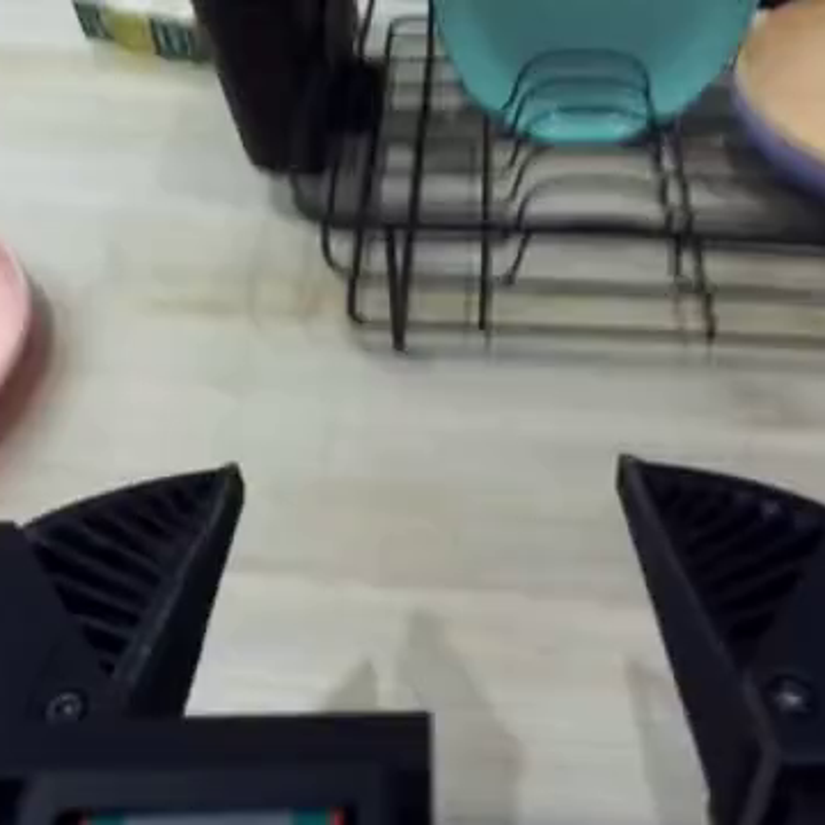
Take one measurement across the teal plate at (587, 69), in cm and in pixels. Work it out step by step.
True size ≈ 14.7 cm
Edges: (459, 72), (720, 72)
Size in pixels = 720 - 459 = 261 px
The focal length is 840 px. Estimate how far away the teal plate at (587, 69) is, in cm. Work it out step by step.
Distance from the camera = focal length × true size / size in pixels = 840 × 14.7 / 261 = 47.3 cm
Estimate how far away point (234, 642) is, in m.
0.332
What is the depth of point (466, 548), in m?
0.354
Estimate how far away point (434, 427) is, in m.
0.389
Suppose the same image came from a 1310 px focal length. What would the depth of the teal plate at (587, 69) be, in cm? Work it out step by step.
Distance from the camera = focal length × true size / size in pixels = 1310 × 14.7 / 261 = 73.8 cm
